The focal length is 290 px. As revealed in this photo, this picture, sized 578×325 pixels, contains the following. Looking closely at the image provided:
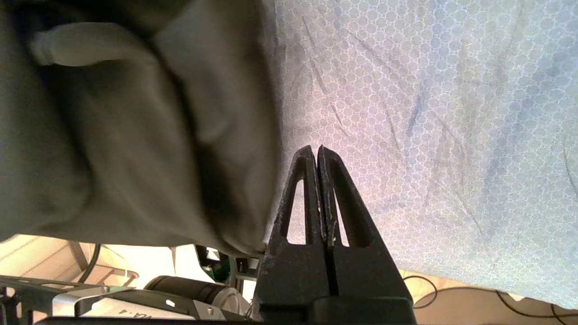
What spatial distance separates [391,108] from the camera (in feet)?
0.746

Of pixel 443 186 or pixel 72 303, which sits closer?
pixel 443 186

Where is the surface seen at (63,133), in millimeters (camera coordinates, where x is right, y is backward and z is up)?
(-190, -242, 25)

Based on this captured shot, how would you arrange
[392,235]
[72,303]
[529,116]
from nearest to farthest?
[529,116]
[392,235]
[72,303]

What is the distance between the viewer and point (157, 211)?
280 millimetres

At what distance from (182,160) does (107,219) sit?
0.121 meters

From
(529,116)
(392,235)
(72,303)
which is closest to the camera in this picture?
(529,116)

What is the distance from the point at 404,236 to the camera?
279 millimetres

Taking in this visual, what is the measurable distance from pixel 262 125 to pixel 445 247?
0.204 metres

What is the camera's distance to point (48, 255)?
4.789 feet

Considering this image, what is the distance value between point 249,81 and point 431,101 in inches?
5.45

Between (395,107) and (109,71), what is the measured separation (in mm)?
227

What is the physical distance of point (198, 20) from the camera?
0.660 ft

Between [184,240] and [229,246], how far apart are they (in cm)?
5.0

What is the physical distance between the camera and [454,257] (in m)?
0.274

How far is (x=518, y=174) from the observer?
223mm

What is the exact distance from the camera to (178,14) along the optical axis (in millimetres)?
207

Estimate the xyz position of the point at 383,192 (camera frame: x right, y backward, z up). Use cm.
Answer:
(8.4, -26.2, -2.7)

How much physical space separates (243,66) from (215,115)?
0.047 meters

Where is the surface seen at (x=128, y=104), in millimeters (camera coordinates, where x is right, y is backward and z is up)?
(-133, -239, 48)

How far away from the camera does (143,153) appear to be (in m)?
0.257

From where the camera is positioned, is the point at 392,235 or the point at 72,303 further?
the point at 72,303

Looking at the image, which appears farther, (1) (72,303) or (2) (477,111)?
(1) (72,303)
